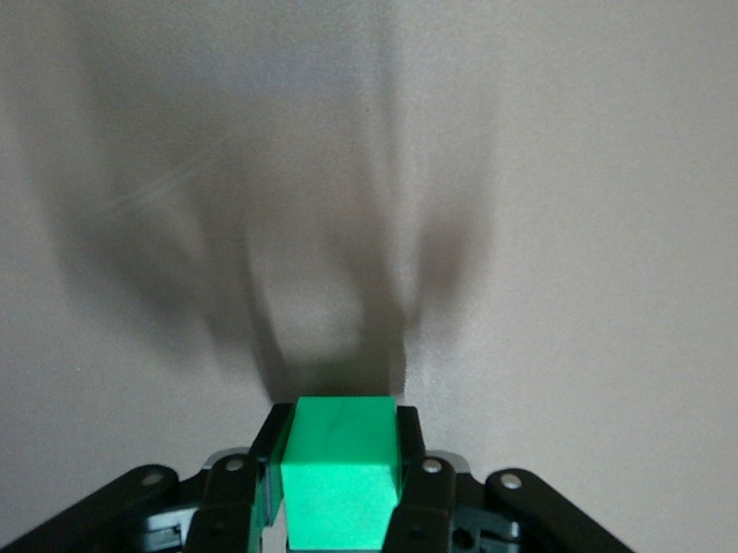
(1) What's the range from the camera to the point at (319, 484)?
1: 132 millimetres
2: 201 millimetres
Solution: 1
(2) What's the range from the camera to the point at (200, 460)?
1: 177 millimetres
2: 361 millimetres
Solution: 1
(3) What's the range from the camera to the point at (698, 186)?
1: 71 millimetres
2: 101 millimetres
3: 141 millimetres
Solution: 3
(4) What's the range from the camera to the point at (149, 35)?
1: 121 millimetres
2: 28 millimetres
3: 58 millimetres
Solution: 1
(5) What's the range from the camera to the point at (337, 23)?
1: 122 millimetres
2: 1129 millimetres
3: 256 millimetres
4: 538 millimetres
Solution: 1
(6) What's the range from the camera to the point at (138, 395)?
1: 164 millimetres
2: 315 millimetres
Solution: 1
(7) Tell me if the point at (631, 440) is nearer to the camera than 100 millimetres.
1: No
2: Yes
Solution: 1
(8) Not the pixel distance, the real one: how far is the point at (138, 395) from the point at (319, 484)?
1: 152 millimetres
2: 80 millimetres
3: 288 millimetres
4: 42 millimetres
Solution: 2
